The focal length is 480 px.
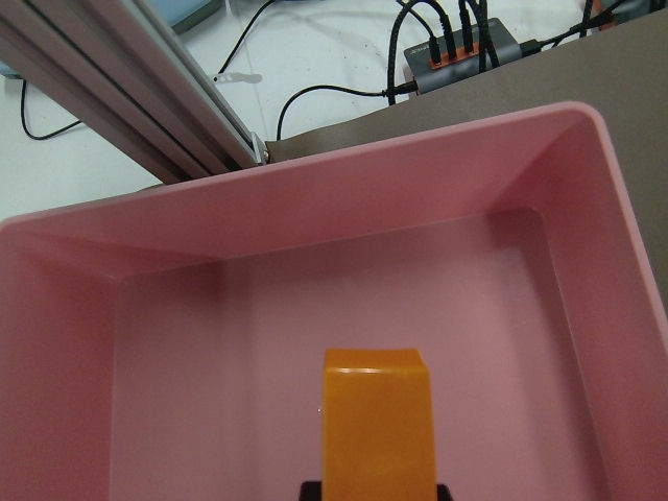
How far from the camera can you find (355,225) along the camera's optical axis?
311 millimetres

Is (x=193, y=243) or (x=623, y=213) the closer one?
(x=623, y=213)

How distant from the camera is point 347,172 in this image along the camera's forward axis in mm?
249

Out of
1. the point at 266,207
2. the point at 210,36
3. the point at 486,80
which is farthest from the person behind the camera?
the point at 210,36

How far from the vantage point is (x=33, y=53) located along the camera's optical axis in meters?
0.21

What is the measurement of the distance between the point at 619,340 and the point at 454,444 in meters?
0.11

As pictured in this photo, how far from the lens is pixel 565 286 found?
0.928 feet

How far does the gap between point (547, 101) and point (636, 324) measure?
0.598 feet

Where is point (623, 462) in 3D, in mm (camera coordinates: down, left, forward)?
(105, -141, 235)

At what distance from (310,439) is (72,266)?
0.623ft

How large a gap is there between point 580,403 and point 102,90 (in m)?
0.30

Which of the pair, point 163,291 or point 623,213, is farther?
point 163,291

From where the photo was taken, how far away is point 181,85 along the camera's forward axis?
0.24m

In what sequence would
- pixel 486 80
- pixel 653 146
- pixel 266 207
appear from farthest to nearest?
pixel 486 80 → pixel 653 146 → pixel 266 207

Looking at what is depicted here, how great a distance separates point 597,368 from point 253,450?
204mm

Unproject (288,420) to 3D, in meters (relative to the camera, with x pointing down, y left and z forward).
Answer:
(0.107, 0.029, 0.301)

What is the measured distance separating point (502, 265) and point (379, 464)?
198 millimetres

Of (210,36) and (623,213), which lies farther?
(210,36)

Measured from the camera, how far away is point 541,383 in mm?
275

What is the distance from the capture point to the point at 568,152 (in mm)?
237

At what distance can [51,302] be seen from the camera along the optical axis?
29.9 cm

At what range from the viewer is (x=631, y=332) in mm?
206

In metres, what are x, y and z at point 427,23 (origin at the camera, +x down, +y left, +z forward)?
(-0.230, -0.094, 0.493)
